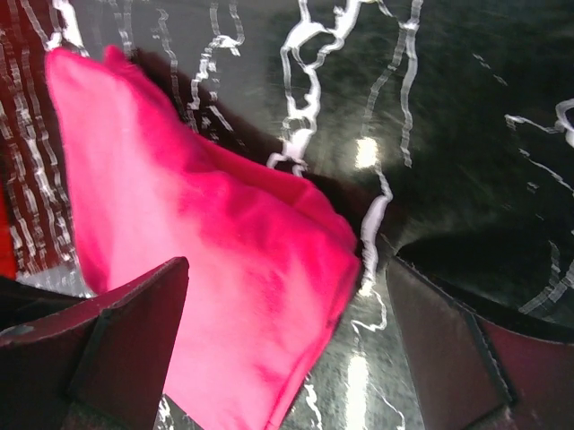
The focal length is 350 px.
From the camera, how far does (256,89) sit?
0.165 metres

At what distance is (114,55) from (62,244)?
0.858 feet

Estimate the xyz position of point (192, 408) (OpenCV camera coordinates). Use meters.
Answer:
(-0.071, 0.137, 0.250)

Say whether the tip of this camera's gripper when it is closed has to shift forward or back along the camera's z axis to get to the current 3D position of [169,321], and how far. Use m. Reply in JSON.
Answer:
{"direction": "back", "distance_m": 0.022}

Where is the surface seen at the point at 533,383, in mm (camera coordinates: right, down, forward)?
(43, 29, 61)

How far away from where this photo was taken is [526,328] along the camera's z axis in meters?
0.073

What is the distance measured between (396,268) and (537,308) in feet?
0.164

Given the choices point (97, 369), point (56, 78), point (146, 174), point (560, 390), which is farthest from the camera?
point (56, 78)

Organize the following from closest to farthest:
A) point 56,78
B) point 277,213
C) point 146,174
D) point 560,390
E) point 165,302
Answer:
point 560,390
point 165,302
point 277,213
point 146,174
point 56,78

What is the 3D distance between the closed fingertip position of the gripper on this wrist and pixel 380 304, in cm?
5.0

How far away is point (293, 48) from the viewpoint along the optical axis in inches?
5.80

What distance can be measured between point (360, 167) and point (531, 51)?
67mm

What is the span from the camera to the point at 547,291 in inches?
4.74

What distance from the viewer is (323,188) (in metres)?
0.161

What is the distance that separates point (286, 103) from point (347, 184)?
0.046 m

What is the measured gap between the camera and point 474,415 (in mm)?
81

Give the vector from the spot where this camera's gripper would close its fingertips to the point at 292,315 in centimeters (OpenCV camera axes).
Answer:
(0.3, 2.3, 0.4)

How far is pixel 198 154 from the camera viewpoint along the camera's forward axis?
16.9 centimetres

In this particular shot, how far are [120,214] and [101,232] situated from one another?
0.141 ft

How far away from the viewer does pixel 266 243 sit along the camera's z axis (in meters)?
0.145

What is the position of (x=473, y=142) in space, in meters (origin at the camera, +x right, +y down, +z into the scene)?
(0.063, -0.026, 0.119)

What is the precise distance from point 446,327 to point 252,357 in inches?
4.65

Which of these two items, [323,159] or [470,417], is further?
[323,159]

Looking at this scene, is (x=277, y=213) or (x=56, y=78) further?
(x=56, y=78)

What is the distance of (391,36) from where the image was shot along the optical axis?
12.4 centimetres

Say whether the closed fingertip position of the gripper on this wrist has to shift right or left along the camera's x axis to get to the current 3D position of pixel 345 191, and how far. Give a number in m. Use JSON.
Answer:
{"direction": "right", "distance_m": 0.026}

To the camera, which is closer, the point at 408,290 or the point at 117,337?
the point at 117,337
